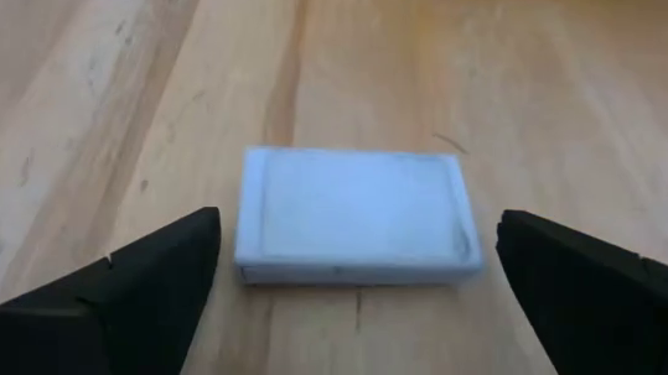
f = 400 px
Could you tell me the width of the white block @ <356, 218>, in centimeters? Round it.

4

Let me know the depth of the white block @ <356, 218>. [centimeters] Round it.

10

